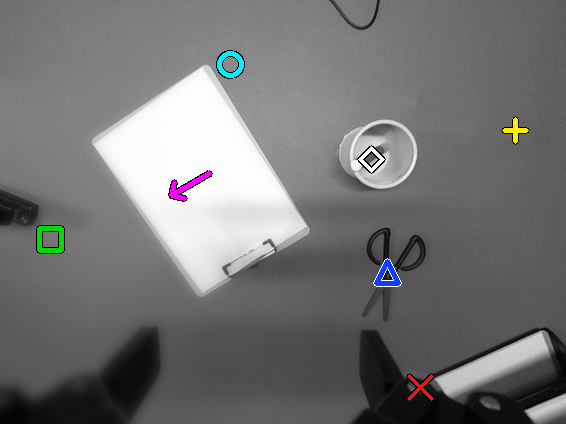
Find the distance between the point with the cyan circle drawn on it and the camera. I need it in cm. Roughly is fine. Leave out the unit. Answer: 52
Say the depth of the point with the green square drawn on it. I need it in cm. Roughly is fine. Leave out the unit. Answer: 56
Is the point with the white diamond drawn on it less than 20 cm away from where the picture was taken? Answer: no
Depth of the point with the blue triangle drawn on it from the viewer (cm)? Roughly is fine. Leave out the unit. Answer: 57
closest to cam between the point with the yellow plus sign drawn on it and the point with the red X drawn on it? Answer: point with the red X drawn on it
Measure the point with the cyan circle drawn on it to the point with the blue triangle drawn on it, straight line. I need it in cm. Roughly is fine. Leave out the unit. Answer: 42
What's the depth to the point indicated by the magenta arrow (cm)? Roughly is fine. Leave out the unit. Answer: 55
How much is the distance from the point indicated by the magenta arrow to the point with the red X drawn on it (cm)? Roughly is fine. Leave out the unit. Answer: 51
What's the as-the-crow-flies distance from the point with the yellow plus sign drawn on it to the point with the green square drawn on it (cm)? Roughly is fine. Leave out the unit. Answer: 78
